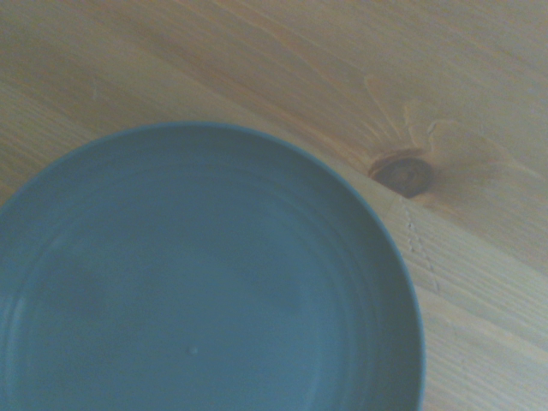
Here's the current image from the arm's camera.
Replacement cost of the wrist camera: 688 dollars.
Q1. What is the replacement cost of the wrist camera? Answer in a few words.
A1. 688 dollars

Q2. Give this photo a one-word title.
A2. Tableware

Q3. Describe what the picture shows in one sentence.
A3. An empty blue-grey plate sits on a light wooden surface with a dark knot in the grain.

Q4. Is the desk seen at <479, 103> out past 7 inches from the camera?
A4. Yep

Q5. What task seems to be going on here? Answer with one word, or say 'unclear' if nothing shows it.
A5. Unclear

